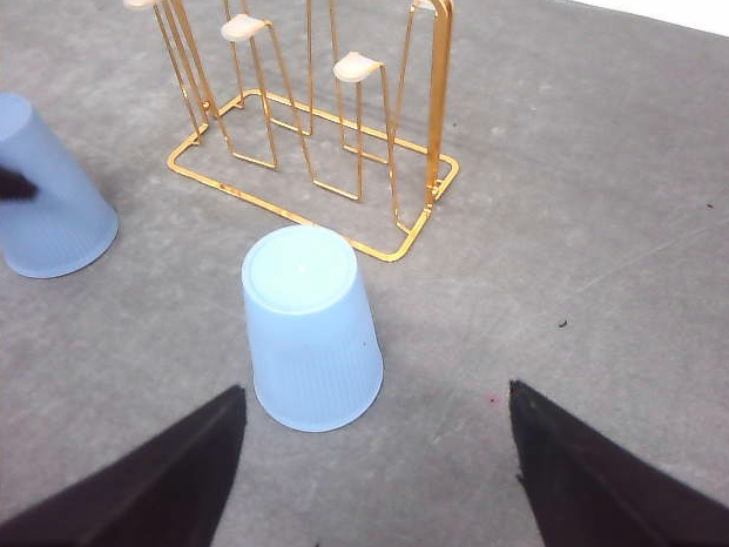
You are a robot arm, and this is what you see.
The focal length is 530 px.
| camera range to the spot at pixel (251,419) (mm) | 326 |
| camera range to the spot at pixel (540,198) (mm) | 434 |
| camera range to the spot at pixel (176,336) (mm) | 363 |
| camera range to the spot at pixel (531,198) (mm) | 434 |
